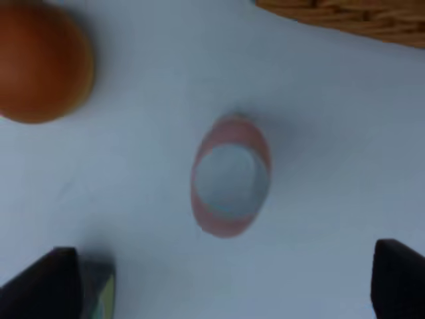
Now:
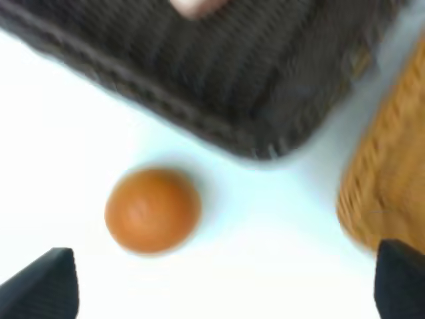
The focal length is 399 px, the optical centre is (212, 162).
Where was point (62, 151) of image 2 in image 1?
out of view
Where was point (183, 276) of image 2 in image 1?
[108, 164]
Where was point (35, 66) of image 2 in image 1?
out of view
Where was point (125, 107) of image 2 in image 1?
out of view
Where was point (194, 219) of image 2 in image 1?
[79, 78]
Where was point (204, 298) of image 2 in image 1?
[139, 181]
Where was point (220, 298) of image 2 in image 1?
[157, 177]
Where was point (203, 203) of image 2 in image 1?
[106, 71]
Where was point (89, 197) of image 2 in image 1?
out of view
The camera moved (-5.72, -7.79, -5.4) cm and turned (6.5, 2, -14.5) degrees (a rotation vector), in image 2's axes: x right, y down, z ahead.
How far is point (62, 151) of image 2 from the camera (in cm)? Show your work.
Same point in image 1: out of view, so can't triangulate
Estimated depth ~ 32.0 cm
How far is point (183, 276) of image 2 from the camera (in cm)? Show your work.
Same point in image 1: (108, 164)
Lens distortion: small
Corrected for the turn = (108, 164) rotated by (-6.5, -2, 14.5) degrees = (90, 181)
Shift in y = 181 - 276 = -95 px
Pixels from centre = 181 - 162 = 19 px
Depth = (focal length * move down - pixels from centre * move ahead) / shift = (399 * (-7.79) - 19 * (-5.4)) / (-95) = (-3108.21 - (-102.6)) / (-95) = -3005.61 / (-95) = 31.6 cm
